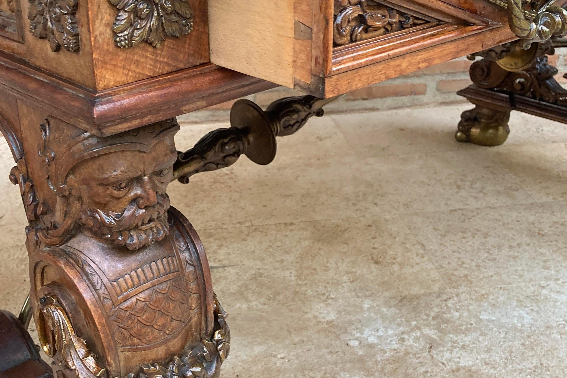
Q1. the carved bearded face mask at pixel <110, 184> further from lens than the spot at <1, 375>
True or false?
A1. false

Q2. Judging from the image, how far is the carved bearded face mask at pixel <110, 184> from the spot at <339, 195>?
A2. 1395 mm

Q3. Of the two, the spot at <339, 195> and the spot at <284, 48>, which is closest to the camera?
A3. the spot at <284, 48>

